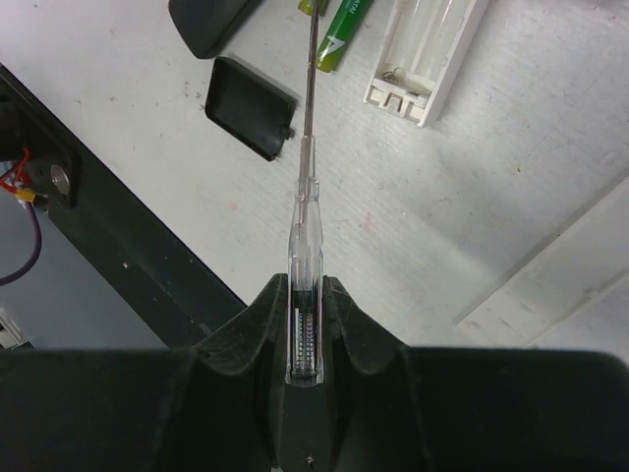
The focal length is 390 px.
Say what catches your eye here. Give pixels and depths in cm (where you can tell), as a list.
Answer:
- clear-handled screwdriver [305, 210]
- open white battery holder [423, 53]: 16.5 cm
- short black rectangular cover [251, 121]: 22.4 cm
- black remote [210, 20]: 20.6 cm

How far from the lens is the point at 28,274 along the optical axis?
21.93 inches

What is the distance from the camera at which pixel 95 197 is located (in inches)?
14.35

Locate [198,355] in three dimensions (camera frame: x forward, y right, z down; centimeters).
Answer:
(3.7, -1.1, 1.1)

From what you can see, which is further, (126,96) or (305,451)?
(305,451)

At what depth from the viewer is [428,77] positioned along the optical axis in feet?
0.549

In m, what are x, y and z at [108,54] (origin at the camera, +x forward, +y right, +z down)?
(0.281, -0.150, -0.132)

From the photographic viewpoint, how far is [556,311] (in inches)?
6.75

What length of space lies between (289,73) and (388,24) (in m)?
0.060

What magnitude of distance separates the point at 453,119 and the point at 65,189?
1.203 feet

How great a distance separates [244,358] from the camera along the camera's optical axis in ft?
0.228

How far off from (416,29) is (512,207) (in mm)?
87

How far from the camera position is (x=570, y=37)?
0.137 meters

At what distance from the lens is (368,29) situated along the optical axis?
17.4 centimetres

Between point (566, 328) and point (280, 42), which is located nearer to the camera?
point (566, 328)

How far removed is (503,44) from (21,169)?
1.452 ft

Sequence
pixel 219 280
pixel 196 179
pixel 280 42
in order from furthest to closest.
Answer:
pixel 219 280
pixel 196 179
pixel 280 42

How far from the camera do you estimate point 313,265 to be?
0.141 meters
